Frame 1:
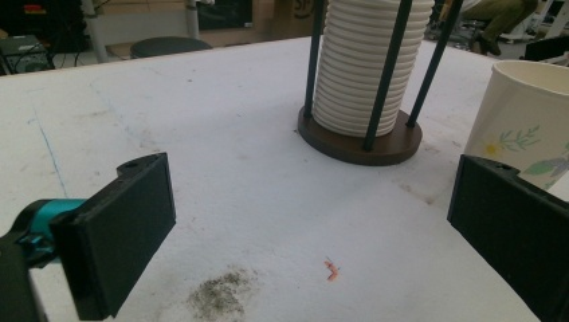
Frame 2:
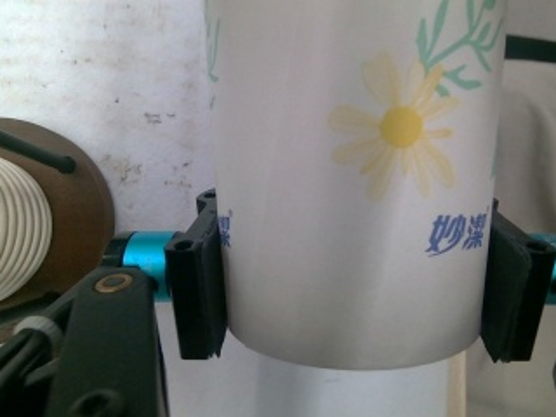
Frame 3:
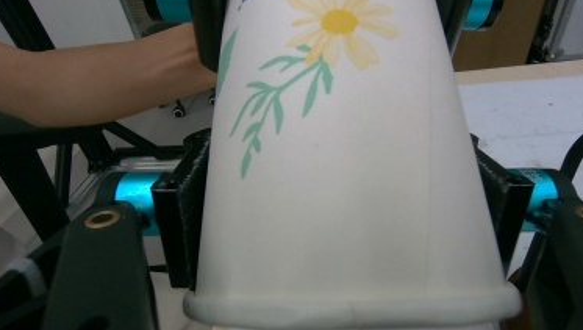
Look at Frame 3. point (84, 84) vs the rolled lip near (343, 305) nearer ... the rolled lip near (343, 305)
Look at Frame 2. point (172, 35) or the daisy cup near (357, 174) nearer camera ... the daisy cup near (357, 174)
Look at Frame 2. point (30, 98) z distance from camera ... 20.6 centimeters
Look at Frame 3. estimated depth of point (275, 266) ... 6.1 centimeters
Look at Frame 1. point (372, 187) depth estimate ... 20.3 centimeters
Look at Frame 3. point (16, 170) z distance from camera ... 45.1 centimeters
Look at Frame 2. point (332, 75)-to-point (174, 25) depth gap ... 15.9 centimeters
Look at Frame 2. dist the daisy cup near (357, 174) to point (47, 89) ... 20.9 centimeters
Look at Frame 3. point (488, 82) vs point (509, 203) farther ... point (488, 82)
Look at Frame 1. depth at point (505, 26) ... 242.8 centimeters
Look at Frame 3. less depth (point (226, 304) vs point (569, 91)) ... point (226, 304)
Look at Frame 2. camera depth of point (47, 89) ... 20.6 centimeters
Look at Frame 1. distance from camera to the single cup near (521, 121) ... 16.5 centimeters
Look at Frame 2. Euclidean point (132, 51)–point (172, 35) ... 2.3 centimeters
